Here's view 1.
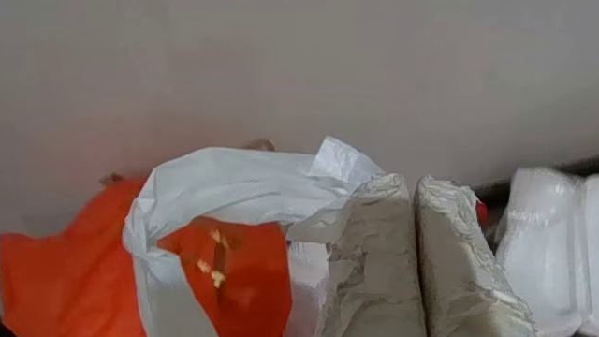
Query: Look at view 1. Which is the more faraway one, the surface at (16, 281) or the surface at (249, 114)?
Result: That would be the surface at (249, 114).
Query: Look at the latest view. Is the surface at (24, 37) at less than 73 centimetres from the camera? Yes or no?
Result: Yes.
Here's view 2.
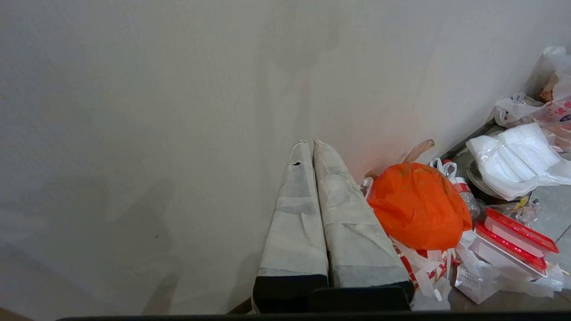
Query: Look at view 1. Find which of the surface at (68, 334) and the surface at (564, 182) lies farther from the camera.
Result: The surface at (564, 182), I'd say.
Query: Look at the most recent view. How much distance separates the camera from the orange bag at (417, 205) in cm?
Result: 54.6 centimetres from the camera.
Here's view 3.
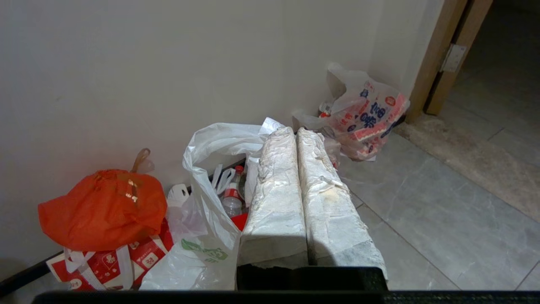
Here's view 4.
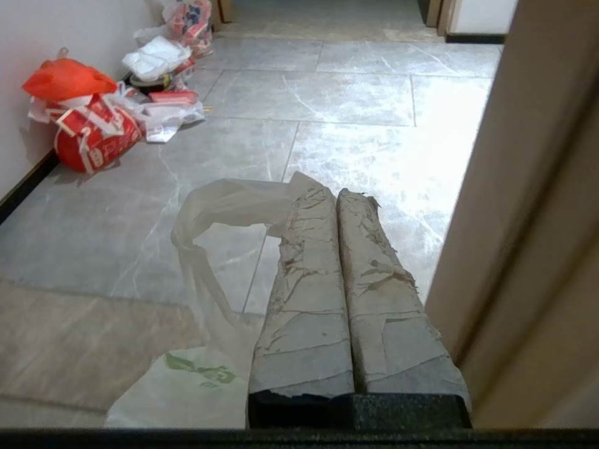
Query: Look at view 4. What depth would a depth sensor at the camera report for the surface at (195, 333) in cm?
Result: 86.4 centimetres or so.
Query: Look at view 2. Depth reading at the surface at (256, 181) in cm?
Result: The surface at (256, 181) sits about 44.6 centimetres away.
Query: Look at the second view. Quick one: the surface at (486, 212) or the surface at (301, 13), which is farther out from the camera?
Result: The surface at (486, 212).
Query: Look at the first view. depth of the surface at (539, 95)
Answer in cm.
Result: That's 68.3 centimetres.
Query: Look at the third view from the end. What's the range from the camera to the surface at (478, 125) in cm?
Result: It's about 103.5 centimetres away.
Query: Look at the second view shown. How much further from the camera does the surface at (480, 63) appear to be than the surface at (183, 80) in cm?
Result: The gap is 41.8 centimetres.
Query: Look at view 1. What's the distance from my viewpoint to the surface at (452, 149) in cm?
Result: Around 72.9 centimetres.
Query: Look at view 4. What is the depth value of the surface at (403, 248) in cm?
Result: It's about 101.9 centimetres away.
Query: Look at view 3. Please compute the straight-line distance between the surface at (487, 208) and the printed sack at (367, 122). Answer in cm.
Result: Approximately 46.1 centimetres.
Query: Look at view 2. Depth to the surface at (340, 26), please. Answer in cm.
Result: Around 36.1 centimetres.
